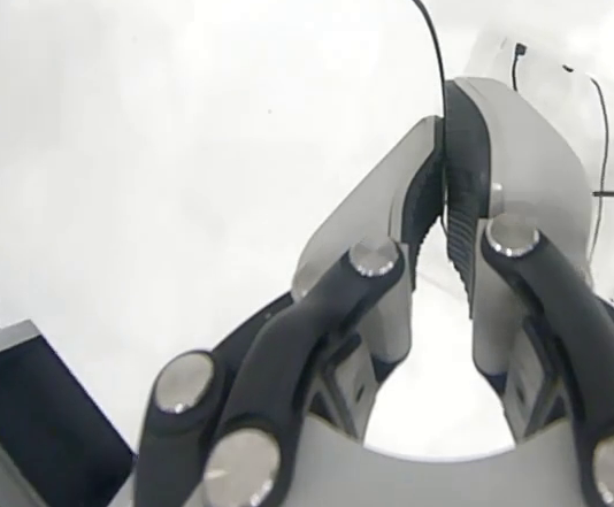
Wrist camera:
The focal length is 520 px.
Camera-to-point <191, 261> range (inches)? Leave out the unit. 11.7
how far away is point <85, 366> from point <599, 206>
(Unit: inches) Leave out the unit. 12.2
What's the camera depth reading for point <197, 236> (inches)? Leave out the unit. 11.3
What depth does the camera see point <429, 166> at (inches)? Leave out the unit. 4.2
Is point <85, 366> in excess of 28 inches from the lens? no
